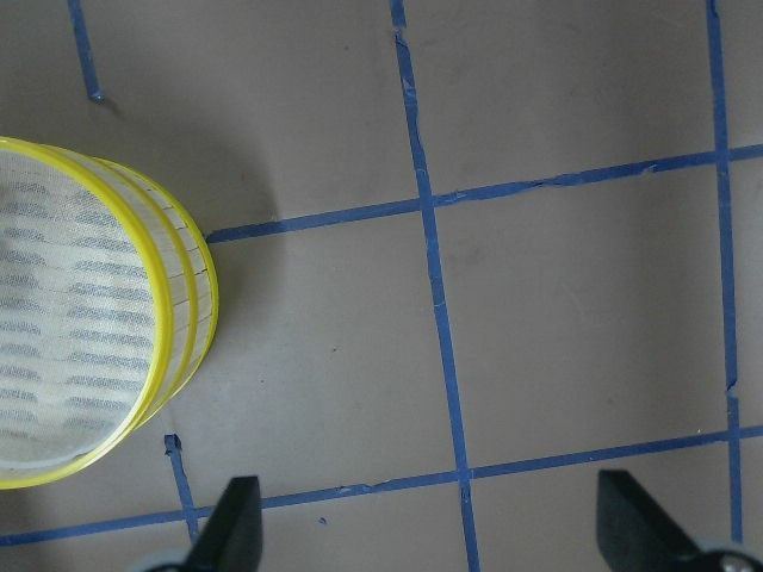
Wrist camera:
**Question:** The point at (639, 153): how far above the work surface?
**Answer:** about 0.0 cm

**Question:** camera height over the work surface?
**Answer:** about 44.9 cm

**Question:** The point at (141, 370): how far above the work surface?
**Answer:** about 8.5 cm

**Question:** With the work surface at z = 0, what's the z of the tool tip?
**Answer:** about 30.2 cm

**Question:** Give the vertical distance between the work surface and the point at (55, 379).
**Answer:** about 8.6 cm

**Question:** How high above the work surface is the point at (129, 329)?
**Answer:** about 8.4 cm

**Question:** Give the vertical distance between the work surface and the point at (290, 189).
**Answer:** about 0.0 cm

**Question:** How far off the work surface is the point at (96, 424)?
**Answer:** about 9.0 cm

